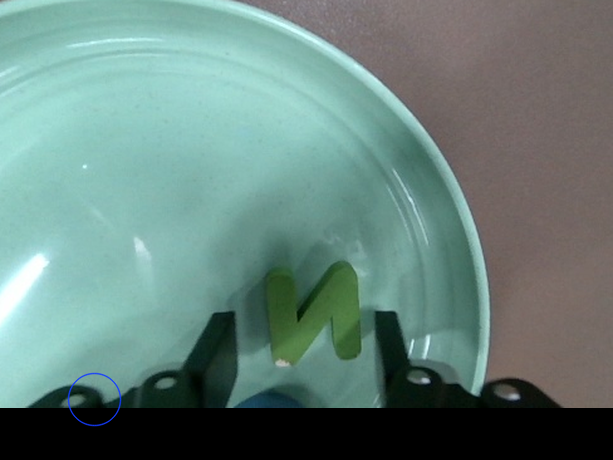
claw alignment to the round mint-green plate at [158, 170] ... 4.3 cm left; 5.8 cm up.
